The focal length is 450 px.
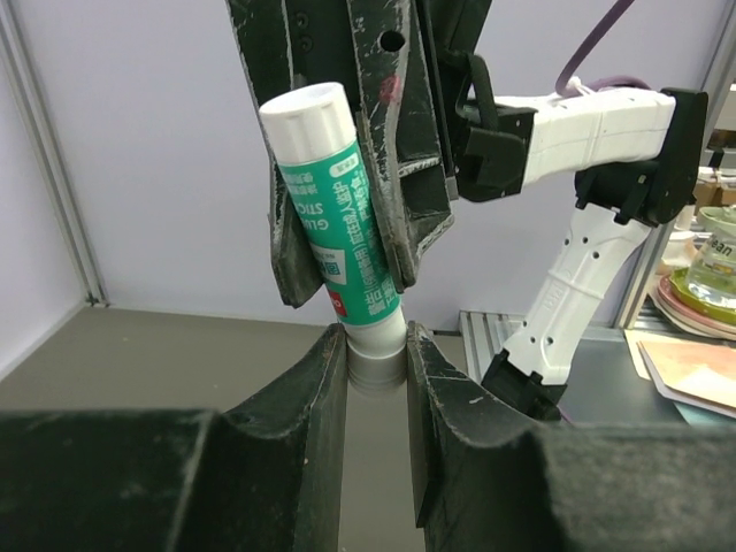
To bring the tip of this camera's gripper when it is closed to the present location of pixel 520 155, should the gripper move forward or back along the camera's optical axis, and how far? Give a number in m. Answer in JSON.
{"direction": "forward", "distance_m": 0.132}

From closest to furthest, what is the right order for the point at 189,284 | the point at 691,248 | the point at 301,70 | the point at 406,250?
the point at 406,250
the point at 301,70
the point at 189,284
the point at 691,248

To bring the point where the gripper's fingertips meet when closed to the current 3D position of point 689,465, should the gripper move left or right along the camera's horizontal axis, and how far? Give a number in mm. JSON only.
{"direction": "right", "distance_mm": 21}

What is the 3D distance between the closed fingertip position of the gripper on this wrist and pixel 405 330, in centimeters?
1.7

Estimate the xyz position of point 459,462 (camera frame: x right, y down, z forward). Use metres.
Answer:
(0.011, 0.023, 0.055)

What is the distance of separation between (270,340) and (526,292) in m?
0.474

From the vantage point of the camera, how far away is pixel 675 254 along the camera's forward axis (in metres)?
0.953

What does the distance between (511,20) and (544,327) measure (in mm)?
427

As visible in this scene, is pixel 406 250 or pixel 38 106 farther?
pixel 38 106

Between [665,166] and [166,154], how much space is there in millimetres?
710

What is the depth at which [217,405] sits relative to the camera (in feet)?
2.111

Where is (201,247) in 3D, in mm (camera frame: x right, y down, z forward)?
(-319, -53, 830)

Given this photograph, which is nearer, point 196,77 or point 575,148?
point 575,148

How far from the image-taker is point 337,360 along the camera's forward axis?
11.6 centimetres

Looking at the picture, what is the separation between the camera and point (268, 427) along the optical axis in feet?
0.227

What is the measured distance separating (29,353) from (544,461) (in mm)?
906

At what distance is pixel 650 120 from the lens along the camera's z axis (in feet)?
1.210

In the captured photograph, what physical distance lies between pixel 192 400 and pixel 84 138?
478mm

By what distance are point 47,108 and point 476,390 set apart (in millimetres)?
894

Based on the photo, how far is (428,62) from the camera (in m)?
0.173

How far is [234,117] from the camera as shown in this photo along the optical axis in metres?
0.707

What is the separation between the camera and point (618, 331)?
0.821 metres

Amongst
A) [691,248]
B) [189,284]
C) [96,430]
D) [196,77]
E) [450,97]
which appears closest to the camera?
[96,430]

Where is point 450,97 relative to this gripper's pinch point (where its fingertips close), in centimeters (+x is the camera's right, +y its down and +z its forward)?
(4.3, -12.2, 10.7)

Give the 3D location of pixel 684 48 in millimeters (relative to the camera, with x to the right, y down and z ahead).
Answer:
(428, -314, 612)

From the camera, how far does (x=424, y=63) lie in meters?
0.158

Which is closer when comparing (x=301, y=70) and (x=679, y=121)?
(x=301, y=70)
